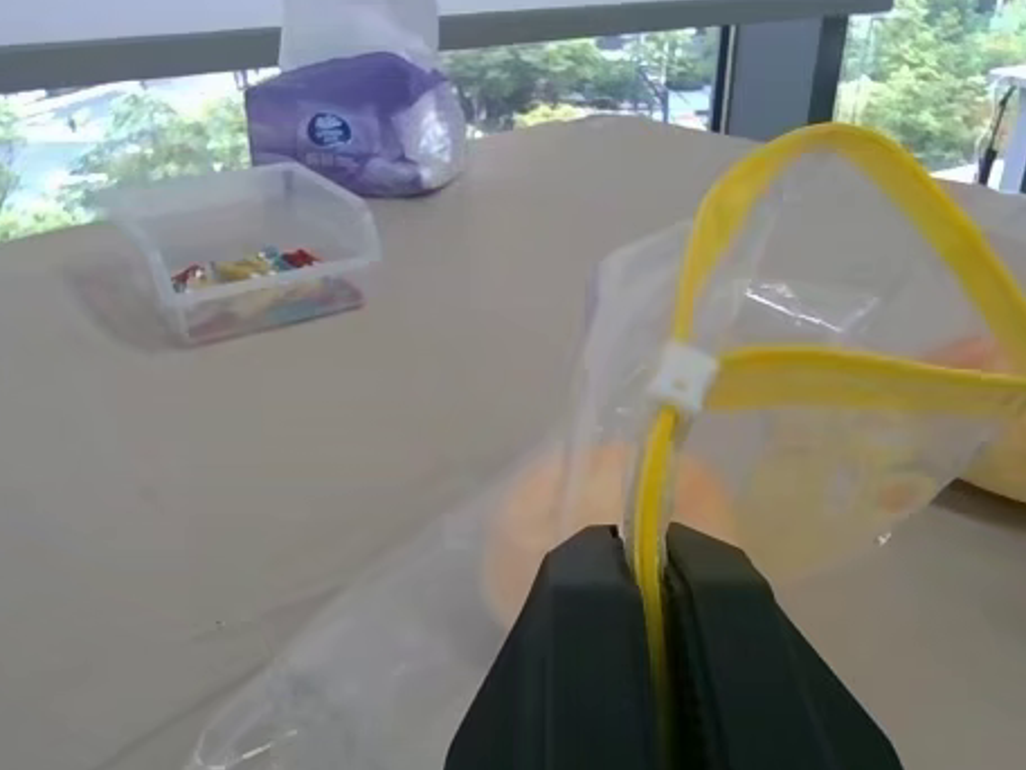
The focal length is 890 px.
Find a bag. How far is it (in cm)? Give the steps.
Pixel: (361, 106)
Edge pixels: (250, 85), (451, 85)
Apparent size = 451 - 250 = 201 px
Real size: about 11.7 cm
Distance from the camera = focal length * real size / apparent size = 890 * 11.7 / 201 = 51.8 cm
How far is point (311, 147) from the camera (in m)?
0.520
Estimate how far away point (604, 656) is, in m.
0.070
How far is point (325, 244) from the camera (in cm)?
42.8
